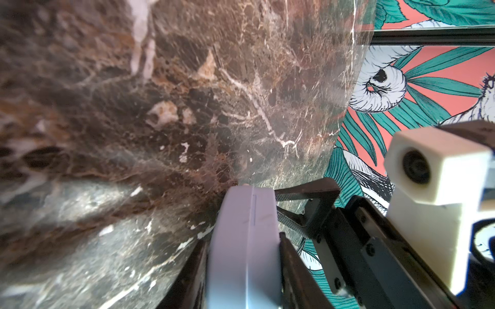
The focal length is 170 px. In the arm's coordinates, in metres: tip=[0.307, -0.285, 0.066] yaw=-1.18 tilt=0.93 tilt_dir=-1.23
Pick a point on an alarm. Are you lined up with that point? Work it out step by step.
Alarm: pixel (240, 240)
Where the gripper would land, going straight down: (243, 248)
Gap right in the picture ~ 0.000 m
Gap up in the picture ~ 0.005 m
Picture right, in the arm's axes = (cos(yaw), sin(yaw)) = (cos(-1.18), sin(-1.18)) = (0.381, -0.925)
Picture up, in the arm's axes = (-sin(yaw), cos(yaw)) = (0.925, 0.381)
Move = gap right * picture right + gap up * picture up = 0.000 * (0.381, -0.925) + 0.005 * (0.925, 0.381) = (0.005, 0.002) m
New position = tip + move = (0.307, -0.285) + (0.005, 0.002) = (0.312, -0.283) m
Length of the move = sqrt(0.005**2 + 0.002**2) = 0.005 m
Lined up (within 0.02 m)? 0.005 < 0.02, so yes
